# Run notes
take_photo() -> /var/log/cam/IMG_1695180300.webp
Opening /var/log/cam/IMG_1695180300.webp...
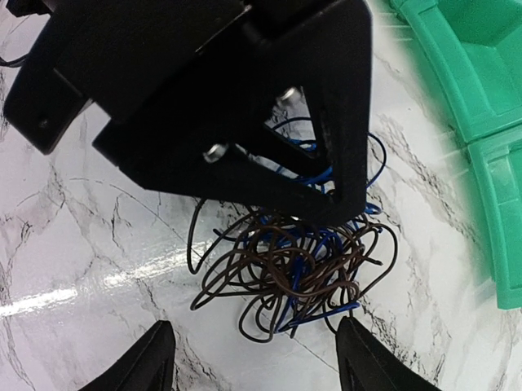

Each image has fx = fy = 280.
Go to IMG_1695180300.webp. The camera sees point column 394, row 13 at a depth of 20.4cm.
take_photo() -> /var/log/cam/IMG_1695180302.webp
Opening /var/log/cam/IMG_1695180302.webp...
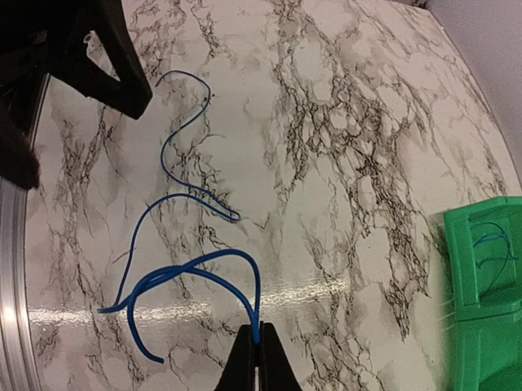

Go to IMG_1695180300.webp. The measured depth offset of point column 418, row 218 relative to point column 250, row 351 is 2.4cm.
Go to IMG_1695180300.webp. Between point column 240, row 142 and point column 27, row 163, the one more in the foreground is point column 240, row 142.
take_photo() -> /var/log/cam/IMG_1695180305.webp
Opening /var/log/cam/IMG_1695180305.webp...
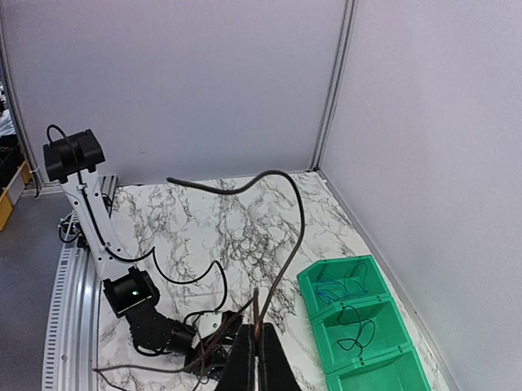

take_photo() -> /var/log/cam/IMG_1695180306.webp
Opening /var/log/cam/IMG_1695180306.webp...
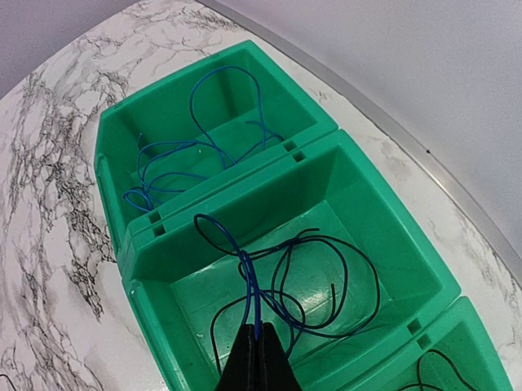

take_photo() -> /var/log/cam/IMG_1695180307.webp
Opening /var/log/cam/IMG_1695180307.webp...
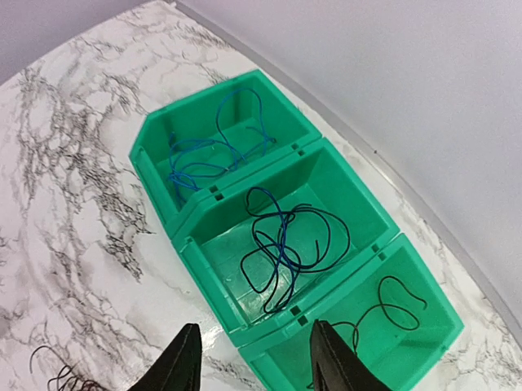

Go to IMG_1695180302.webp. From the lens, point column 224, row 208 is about 26.4cm away.
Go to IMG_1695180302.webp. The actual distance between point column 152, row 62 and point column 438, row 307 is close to 45.1cm.
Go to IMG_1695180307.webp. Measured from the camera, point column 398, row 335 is 26.1cm away.
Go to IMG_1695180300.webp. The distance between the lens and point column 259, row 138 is 11.3cm.
